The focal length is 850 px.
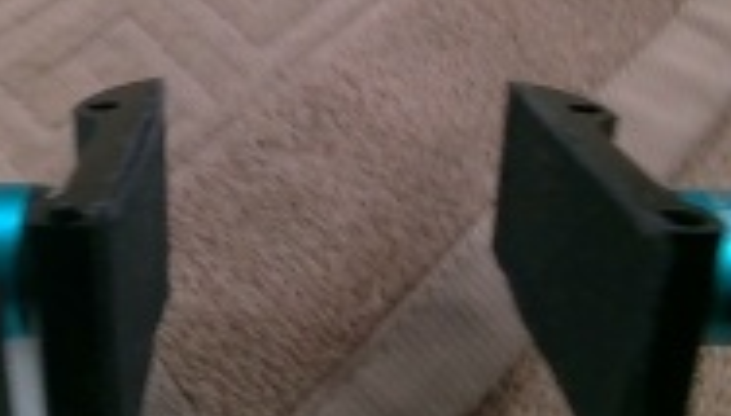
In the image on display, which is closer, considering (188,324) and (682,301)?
(682,301)

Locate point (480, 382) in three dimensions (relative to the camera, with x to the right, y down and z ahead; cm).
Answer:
(1.6, 2.5, 13.0)

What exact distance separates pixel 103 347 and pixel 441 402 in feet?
0.214

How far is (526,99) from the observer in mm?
100

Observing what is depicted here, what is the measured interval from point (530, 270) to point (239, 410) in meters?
0.048

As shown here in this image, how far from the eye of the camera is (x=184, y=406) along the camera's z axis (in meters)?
0.118

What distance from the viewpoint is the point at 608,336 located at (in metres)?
0.082

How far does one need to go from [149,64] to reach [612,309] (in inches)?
3.64

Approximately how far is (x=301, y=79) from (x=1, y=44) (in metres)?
0.053

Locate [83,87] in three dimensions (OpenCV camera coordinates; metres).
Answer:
(-0.048, -0.020, 0.138)

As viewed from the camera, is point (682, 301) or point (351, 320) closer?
point (682, 301)

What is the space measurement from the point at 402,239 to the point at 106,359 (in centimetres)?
7.0

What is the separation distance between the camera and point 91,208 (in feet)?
0.234

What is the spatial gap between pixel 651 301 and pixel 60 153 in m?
0.093

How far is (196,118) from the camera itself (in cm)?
14.0

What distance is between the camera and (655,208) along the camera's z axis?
78mm

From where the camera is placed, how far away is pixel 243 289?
12.9 cm

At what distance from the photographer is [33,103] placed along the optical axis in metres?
0.136

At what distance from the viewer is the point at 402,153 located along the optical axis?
14.3cm

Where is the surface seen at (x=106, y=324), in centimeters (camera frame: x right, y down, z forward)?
(-2.3, 1.0, 7.3)
